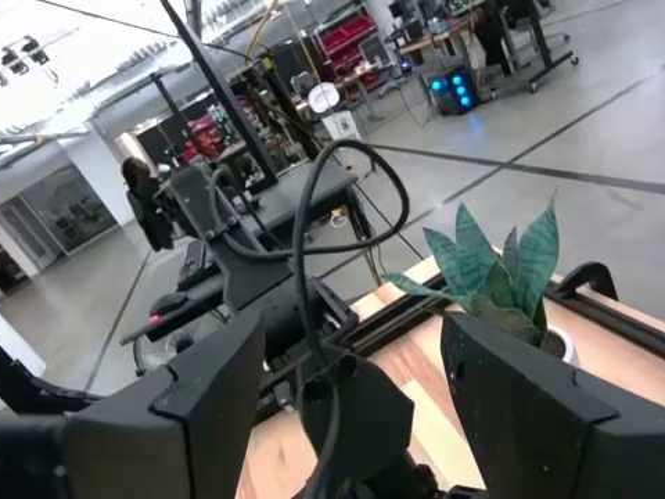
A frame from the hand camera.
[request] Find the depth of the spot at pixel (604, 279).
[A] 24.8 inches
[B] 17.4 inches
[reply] [A] 24.8 inches
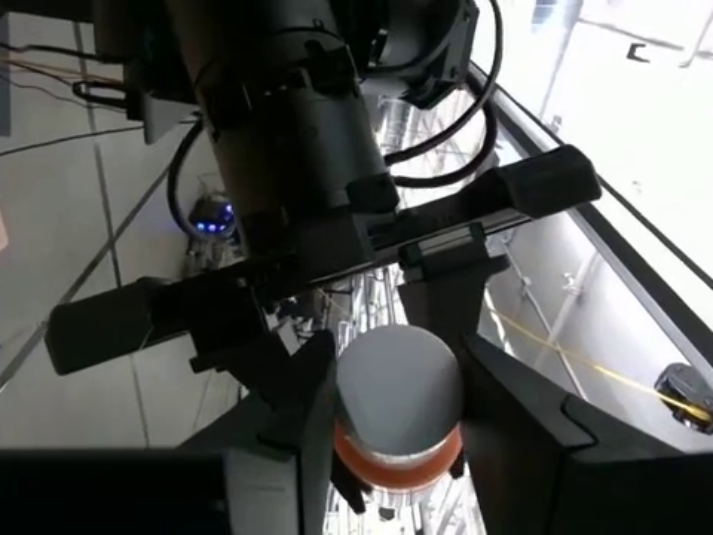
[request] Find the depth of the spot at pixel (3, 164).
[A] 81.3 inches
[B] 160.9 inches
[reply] [A] 81.3 inches
